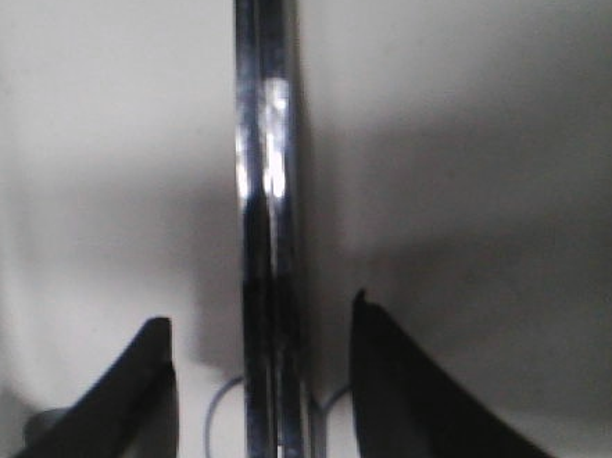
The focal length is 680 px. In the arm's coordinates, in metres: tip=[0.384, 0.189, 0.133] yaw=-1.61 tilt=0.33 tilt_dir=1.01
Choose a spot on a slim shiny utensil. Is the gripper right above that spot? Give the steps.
Slim shiny utensil: at (278, 447)
Spot straight below the gripper: (285, 333)
Gap right in the image ≈ -0.002 m
Gap up in the image ≈ -0.024 m
Image right, in the arm's axes = (cos(yaw), sin(yaw)) = (cos(-1.61), sin(-1.61)) = (-0.039, -0.999)
Image up, in the arm's axes = (-sin(yaw), cos(yaw)) = (0.999, -0.039)
Move = gap right · image right + gap up · image up = -0.002 · (-0.039, -0.999) + (-0.024) · (0.999, -0.039) = (-0.024, 0.003) m
Target = tip + move = (0.384, 0.189) + (-0.024, 0.003) = (0.360, 0.192) m
Length of the move = √((-0.024)² + 0.003²) = 0.024 m
Lined up (within 0.02 m)? 0.024 ≥ 0.02, so no
